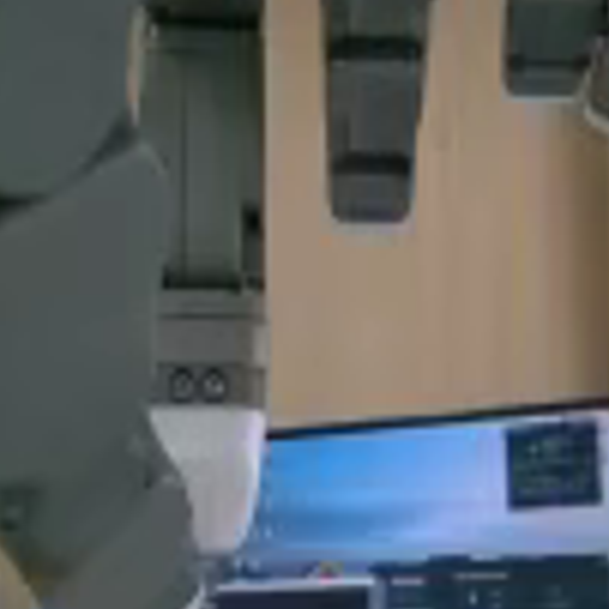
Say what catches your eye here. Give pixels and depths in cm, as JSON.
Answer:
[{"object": "monitor", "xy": [419, 605], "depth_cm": 98.2}]

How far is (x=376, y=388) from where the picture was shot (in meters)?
2.758

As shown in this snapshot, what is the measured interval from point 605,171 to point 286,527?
79.62 inches

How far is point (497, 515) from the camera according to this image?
98.3 centimetres

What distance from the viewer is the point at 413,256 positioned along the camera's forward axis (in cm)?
280.6

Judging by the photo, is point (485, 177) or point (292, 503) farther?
point (485, 177)

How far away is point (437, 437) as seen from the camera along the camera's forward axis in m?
1.030

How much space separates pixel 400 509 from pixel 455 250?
1.836 m

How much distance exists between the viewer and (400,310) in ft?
9.135

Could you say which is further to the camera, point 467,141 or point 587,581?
point 467,141

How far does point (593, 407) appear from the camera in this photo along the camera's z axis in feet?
3.207

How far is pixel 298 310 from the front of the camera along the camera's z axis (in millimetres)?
2845

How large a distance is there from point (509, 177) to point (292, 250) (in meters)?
0.757

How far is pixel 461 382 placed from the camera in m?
2.715

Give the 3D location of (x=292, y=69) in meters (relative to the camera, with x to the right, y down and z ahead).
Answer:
(-0.041, -0.623, 2.983)

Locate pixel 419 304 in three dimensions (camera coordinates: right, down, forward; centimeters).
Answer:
(38.5, 0.2, 277.7)

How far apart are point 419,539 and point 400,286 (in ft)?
5.978

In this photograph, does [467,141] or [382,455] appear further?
[467,141]
